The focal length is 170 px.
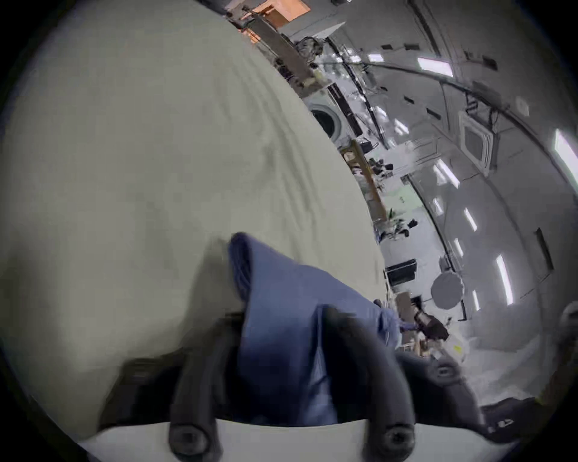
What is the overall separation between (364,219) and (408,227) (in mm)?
4027

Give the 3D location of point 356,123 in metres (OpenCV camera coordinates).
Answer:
(0.625, -1.003, 1.309)

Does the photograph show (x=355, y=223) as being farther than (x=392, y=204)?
No

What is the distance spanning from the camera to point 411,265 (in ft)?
15.300

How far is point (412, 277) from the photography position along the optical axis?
4648mm

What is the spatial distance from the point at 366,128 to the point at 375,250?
8265 millimetres

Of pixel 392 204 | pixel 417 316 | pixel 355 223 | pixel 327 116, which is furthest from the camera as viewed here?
pixel 392 204

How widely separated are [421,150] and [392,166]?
10.424 feet

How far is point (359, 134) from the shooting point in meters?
1.406

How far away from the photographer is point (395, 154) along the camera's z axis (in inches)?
226.26

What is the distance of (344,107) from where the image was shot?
1193 mm

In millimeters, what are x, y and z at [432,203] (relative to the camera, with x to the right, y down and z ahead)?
(5582, -1089, 5146)

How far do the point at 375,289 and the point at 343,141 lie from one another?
4.801ft

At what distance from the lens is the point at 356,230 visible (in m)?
0.544

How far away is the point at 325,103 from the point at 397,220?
3880 millimetres

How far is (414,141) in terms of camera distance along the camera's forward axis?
5.309 meters

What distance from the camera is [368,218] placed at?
1024mm

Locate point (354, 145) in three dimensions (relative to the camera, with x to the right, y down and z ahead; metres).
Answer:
(0.667, -0.877, 1.531)

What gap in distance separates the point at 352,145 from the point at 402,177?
6668 mm

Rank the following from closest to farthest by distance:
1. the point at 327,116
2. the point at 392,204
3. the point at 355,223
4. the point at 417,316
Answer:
1. the point at 417,316
2. the point at 355,223
3. the point at 327,116
4. the point at 392,204

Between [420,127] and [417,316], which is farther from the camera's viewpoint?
[420,127]

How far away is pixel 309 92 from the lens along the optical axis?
1.138 metres
